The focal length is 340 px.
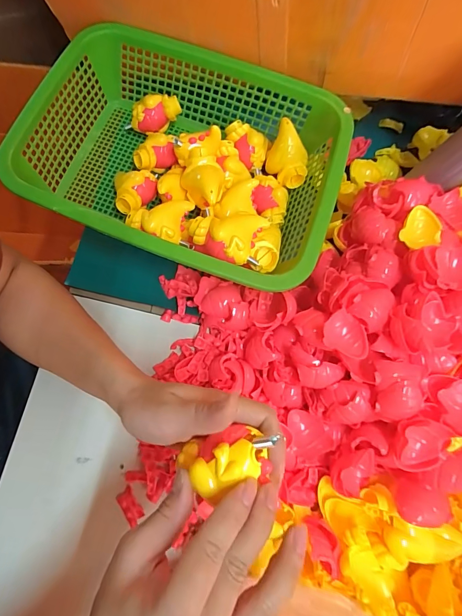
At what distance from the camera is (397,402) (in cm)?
32.8

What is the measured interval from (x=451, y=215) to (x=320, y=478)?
305 millimetres

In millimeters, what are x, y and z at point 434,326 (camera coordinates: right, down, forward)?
(173, 12, 350)

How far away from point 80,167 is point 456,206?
0.446 metres

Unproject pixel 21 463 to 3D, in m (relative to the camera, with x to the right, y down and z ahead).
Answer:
(-0.221, 0.158, 0.334)

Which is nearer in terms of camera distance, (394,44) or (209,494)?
(209,494)

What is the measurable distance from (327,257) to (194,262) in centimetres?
17.0

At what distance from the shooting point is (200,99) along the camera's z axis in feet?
1.421

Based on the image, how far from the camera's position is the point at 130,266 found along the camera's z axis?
408 millimetres

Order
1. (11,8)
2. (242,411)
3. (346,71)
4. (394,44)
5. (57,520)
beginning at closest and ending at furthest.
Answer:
(242,411) → (57,520) → (394,44) → (346,71) → (11,8)

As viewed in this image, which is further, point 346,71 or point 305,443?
point 346,71

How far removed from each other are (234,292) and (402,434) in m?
0.190

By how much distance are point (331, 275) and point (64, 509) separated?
355 millimetres

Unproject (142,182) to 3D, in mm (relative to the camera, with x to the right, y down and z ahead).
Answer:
(-111, -153, 383)

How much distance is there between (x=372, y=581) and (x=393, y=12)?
1.709 feet

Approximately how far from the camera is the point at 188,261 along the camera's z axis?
13.03 inches

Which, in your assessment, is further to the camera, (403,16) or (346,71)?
(346,71)

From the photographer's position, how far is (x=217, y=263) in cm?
33.4

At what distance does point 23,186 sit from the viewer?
304 mm

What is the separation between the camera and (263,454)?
0.793 ft

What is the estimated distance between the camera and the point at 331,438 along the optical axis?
36.3 centimetres

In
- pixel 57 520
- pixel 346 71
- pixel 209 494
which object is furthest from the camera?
pixel 346 71

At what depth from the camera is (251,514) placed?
21.6cm
